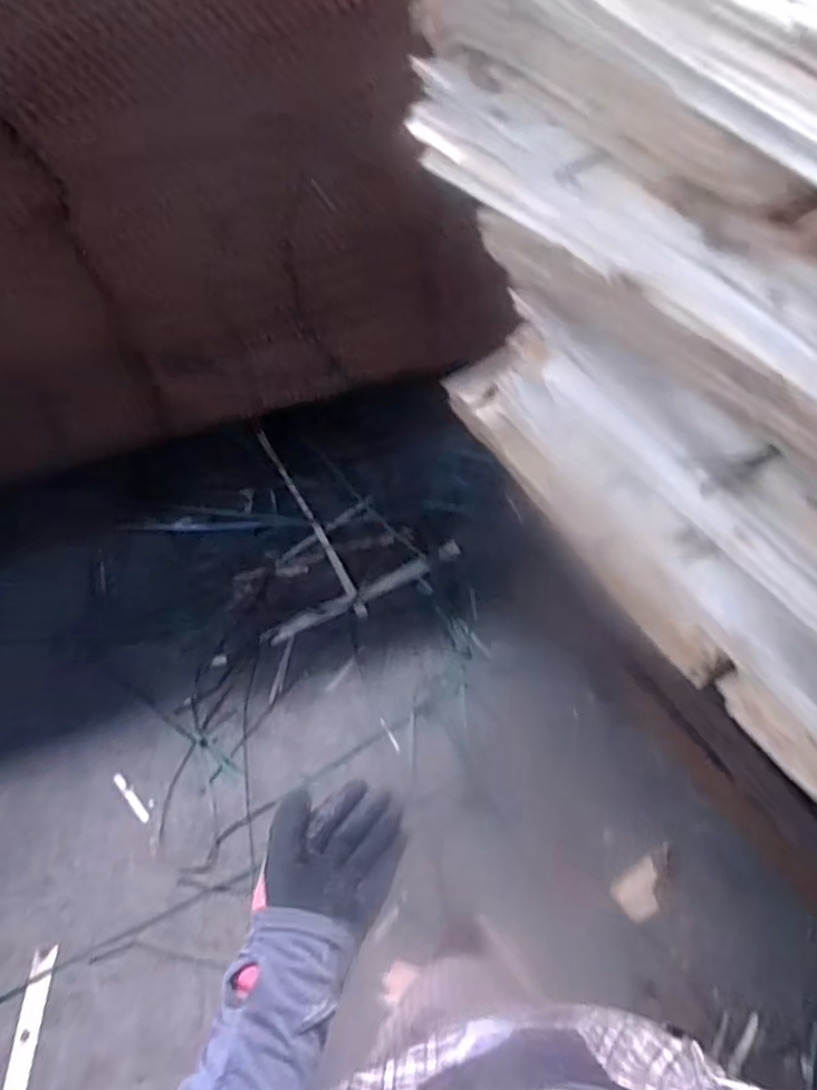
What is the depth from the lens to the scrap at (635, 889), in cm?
122.6
